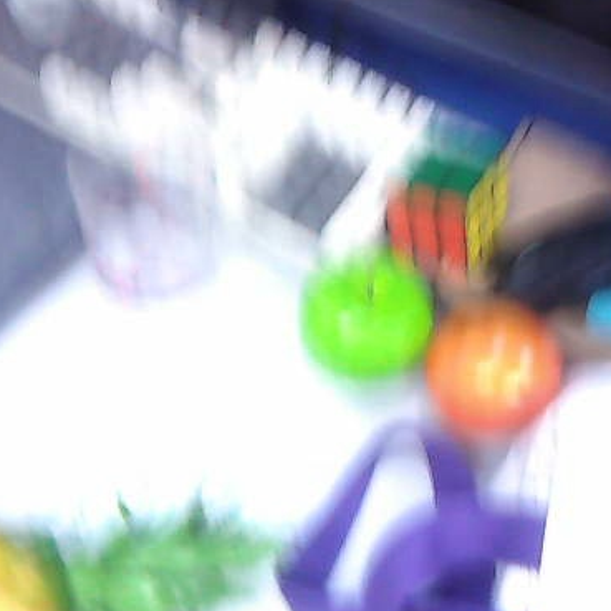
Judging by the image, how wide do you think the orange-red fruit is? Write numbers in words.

Eight centimetres

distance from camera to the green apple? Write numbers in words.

Forty-two centimetres

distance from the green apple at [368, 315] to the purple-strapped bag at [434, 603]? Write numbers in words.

Fifteen centimetres

